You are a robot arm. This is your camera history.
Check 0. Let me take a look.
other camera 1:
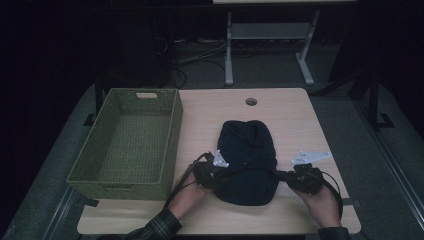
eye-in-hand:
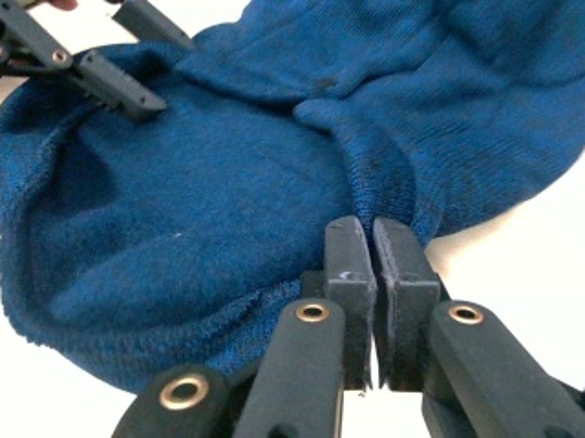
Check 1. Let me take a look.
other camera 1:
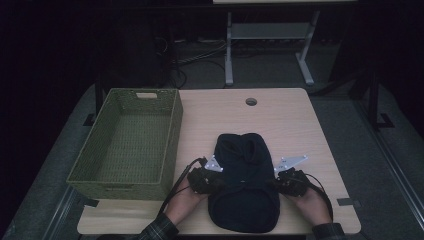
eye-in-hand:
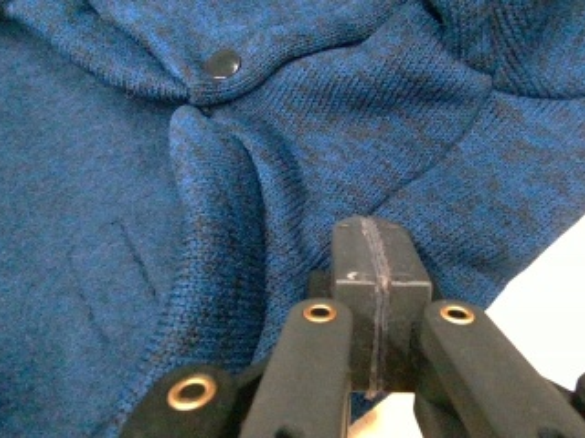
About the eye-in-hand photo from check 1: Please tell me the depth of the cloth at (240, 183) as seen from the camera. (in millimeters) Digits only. 95
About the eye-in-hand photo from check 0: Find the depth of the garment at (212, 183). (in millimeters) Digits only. 176
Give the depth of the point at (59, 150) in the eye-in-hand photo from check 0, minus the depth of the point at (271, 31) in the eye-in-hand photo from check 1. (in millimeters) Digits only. 68
